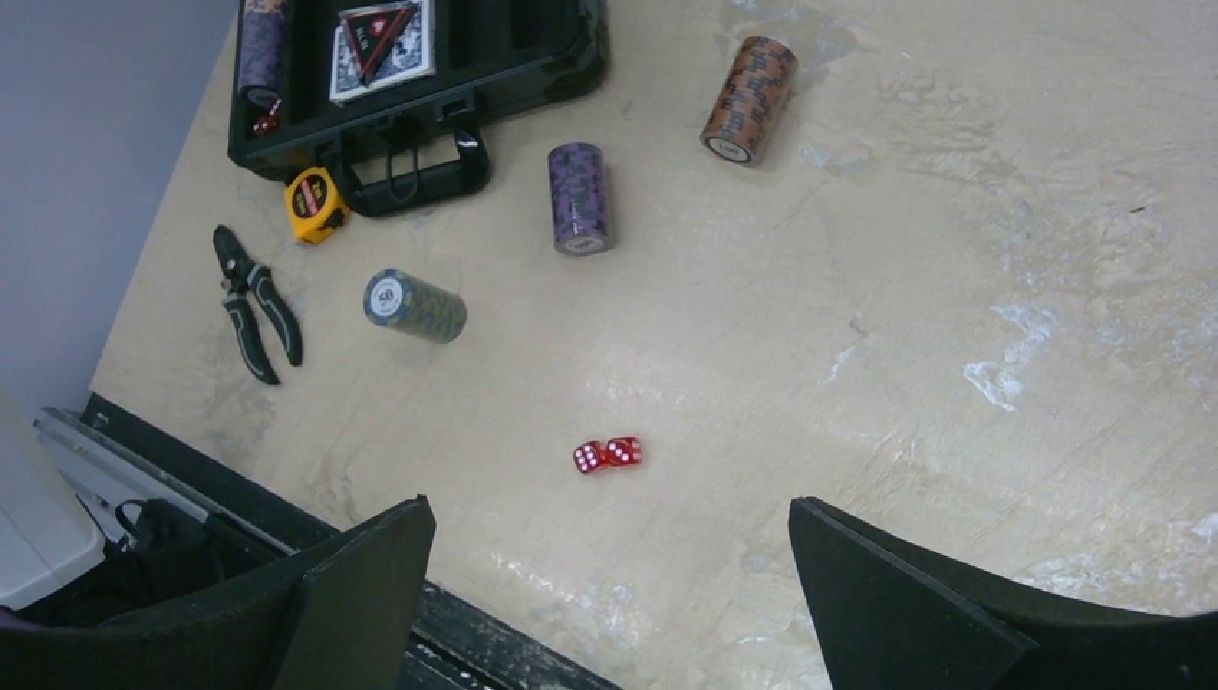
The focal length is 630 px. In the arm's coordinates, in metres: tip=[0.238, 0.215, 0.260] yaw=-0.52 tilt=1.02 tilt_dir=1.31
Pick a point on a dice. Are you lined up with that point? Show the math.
Dice: pixel (615, 454)
Where the gripper would land, going straight down: (768, 502)
Gap right in the image ~ -0.091 m
Gap up in the image ~ 0.030 m
Image right, in the arm's axes = (cos(yaw), sin(yaw)) = (cos(-0.52), sin(-0.52)) = (0.868, -0.497)
Image up, in the arm's axes = (-sin(yaw), cos(yaw)) = (0.497, 0.868)
Move = gap right * image right + gap up * image up = -0.091 * (0.868, -0.497) + 0.030 * (0.497, 0.868) = (-0.064, 0.071) m
Target = tip + move = (0.238, 0.215) + (-0.064, 0.071) = (0.174, 0.286) m
Distance to move = sqrt((-0.064)**2 + 0.071**2) = 0.096 m
Lined up (within 0.02 m)? 0.096 >= 0.02, so no
